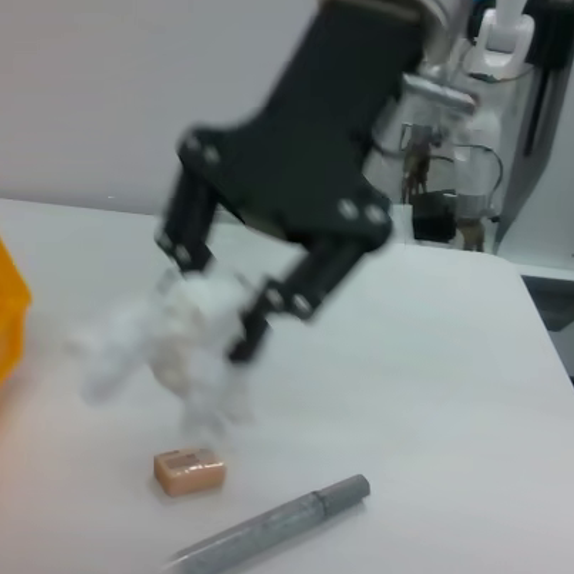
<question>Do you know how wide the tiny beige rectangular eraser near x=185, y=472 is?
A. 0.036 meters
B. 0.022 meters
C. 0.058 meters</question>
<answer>B</answer>
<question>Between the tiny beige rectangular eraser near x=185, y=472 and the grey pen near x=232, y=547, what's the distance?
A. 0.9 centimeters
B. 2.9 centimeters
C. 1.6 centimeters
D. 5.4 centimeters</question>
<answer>D</answer>
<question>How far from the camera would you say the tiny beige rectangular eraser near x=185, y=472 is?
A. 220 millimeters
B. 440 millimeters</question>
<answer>B</answer>
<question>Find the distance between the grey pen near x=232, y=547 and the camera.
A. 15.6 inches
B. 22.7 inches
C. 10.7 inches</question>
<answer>A</answer>
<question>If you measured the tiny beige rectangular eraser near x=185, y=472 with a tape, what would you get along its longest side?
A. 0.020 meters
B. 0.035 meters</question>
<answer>B</answer>
